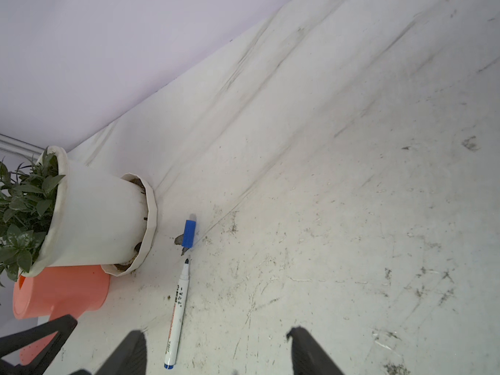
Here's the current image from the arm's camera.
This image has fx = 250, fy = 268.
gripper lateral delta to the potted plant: 179 millimetres to the left.
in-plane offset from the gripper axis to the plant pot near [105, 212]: 152 millimetres to the left and 75 millimetres down.
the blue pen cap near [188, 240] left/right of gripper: Left.
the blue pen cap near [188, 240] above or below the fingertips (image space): Above.
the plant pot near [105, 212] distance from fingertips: 289 millimetres.
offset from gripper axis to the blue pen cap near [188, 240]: 37 millimetres to the left and 101 millimetres down.
